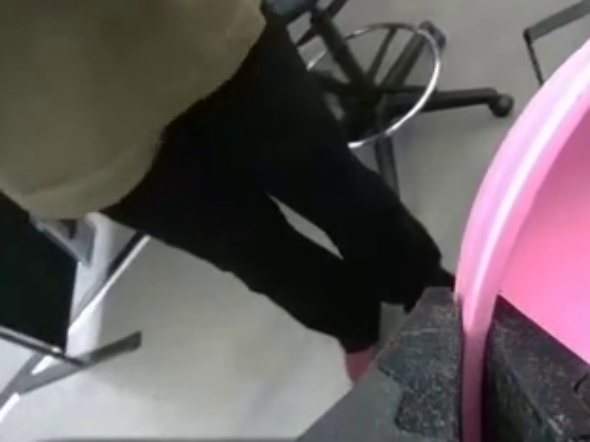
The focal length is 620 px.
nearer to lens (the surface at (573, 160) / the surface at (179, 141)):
surface at (573, 160)
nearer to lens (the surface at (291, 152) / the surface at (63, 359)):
surface at (291, 152)
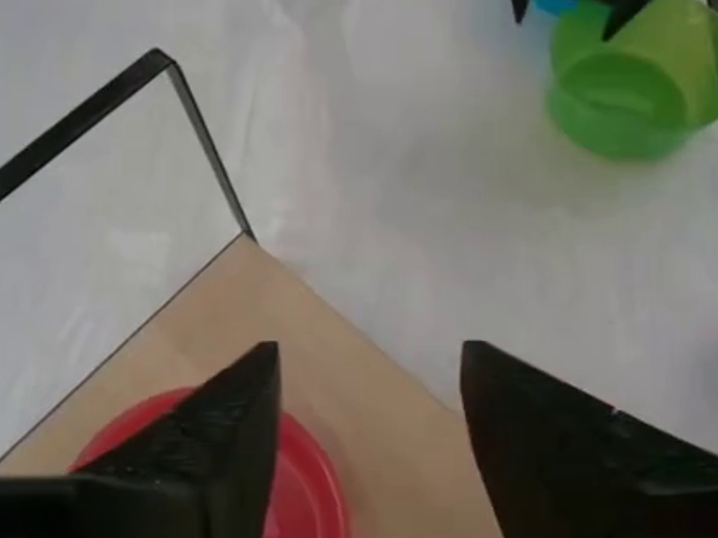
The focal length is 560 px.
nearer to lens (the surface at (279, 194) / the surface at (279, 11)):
surface at (279, 194)
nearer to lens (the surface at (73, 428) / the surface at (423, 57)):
surface at (73, 428)
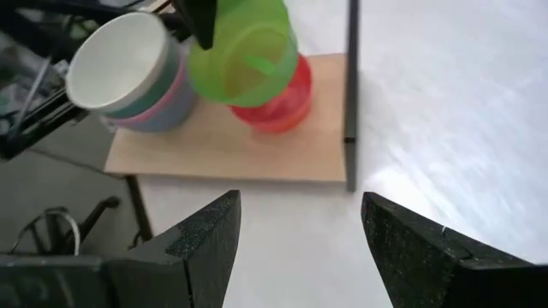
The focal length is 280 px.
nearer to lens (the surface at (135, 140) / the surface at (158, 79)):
surface at (158, 79)
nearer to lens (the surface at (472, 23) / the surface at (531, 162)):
surface at (531, 162)
